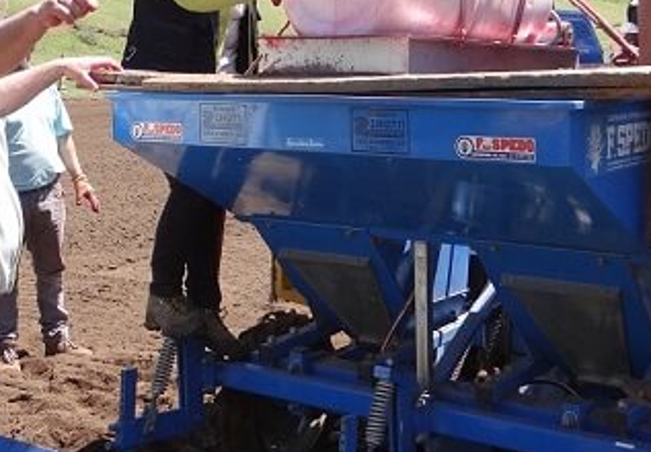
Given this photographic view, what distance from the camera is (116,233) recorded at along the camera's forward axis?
929 centimetres

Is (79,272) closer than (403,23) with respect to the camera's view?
No

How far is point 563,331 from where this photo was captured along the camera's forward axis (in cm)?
365

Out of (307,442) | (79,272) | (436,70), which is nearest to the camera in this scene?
(436,70)

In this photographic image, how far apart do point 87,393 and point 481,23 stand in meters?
2.98

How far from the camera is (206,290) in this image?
4396 mm

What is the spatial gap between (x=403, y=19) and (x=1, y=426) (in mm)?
2897

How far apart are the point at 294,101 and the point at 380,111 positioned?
27 centimetres

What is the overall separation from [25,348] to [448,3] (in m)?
3.86

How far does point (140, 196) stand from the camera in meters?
10.8

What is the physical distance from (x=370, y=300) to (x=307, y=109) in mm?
1058

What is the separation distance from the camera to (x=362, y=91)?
306 centimetres

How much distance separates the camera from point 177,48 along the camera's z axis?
4321 mm

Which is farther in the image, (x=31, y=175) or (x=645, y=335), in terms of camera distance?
(x=31, y=175)

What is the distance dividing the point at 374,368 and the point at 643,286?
0.82 m

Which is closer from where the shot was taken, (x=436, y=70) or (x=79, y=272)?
(x=436, y=70)

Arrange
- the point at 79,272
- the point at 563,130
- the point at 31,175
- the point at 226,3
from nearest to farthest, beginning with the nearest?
the point at 563,130, the point at 226,3, the point at 31,175, the point at 79,272

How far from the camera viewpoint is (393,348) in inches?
156

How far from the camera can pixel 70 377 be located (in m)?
5.82

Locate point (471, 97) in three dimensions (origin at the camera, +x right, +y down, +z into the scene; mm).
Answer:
(342, -301, 2881)

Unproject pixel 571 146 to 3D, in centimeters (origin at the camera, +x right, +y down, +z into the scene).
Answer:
(55, -18, 275)

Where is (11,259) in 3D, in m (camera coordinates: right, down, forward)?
(-0.84, 0.09, 3.32)

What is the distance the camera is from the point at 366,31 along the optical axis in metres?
3.27
